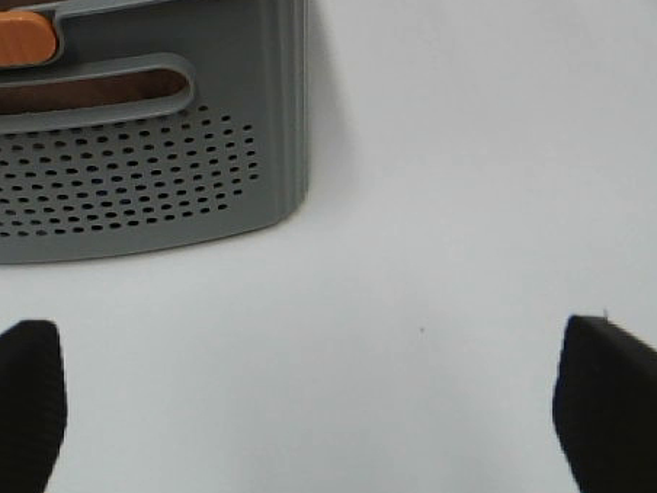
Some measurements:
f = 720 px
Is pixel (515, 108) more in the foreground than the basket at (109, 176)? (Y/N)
N.
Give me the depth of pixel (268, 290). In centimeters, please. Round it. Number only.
42
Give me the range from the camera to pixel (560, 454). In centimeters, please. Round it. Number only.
37
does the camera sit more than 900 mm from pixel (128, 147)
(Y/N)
N.
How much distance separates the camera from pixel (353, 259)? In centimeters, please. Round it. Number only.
44
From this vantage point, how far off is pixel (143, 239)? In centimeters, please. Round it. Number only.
42
